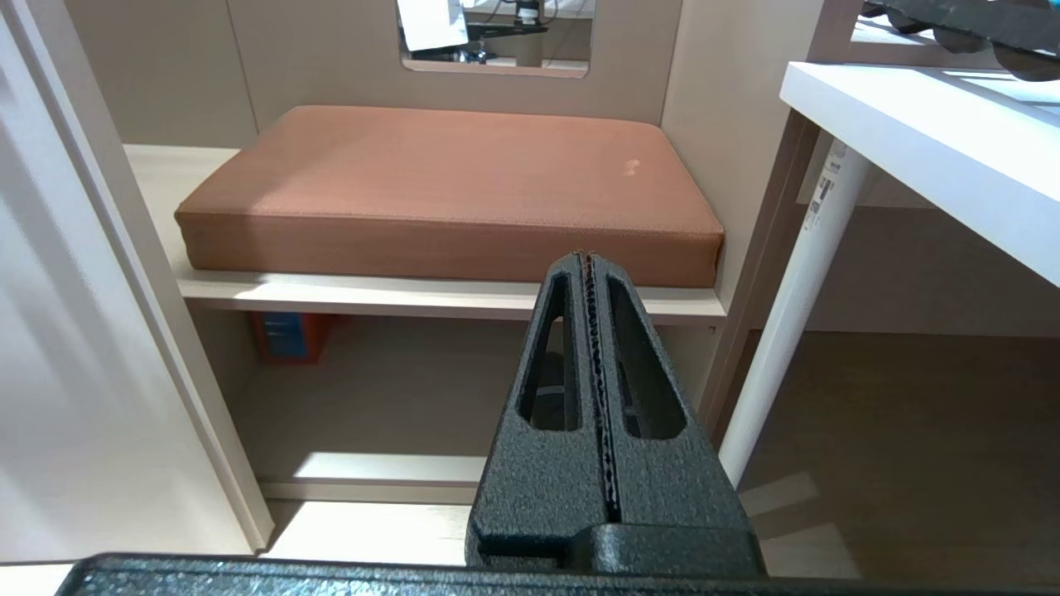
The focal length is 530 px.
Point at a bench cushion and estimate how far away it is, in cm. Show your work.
Pixel: (450, 187)
Edges: (201, 185), (708, 204)
Size in the image = √((708 - 201)² + (204 - 185)²) = 507 px
Actual size ≈ 67.5 cm
Depth = focal length · actual size / size in the image = 530 · 67.5 / 507 = 70.6 cm
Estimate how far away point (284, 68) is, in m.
0.97
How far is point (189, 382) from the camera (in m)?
0.62
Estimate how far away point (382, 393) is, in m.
1.02
